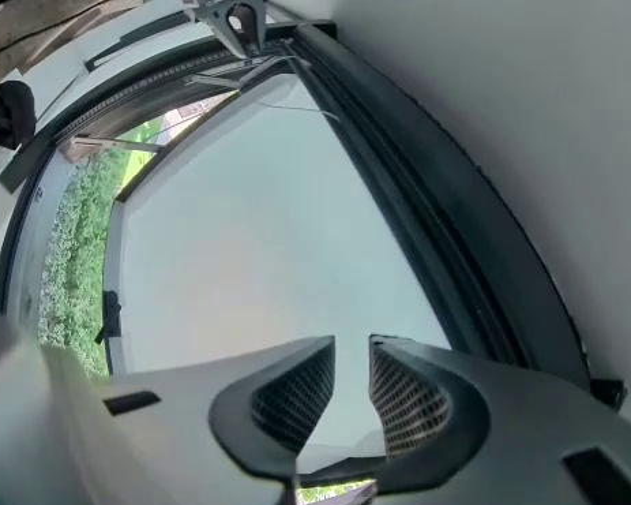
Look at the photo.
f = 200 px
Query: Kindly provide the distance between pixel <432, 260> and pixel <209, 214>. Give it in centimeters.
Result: They're about 42.4 centimeters apart.
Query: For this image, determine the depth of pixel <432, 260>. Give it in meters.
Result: 0.160 meters.
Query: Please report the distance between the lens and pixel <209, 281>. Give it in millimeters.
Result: 374 millimeters, roughly.
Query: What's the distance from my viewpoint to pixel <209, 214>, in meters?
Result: Roughly 0.418 meters.
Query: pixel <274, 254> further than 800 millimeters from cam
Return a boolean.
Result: false
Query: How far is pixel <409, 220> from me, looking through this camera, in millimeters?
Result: Depth: 174 millimeters.
